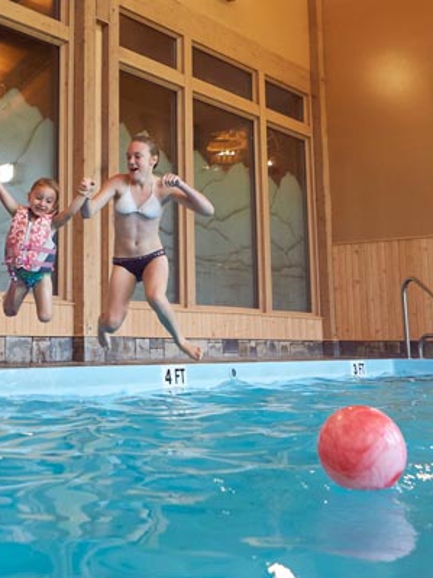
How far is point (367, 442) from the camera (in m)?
1.467
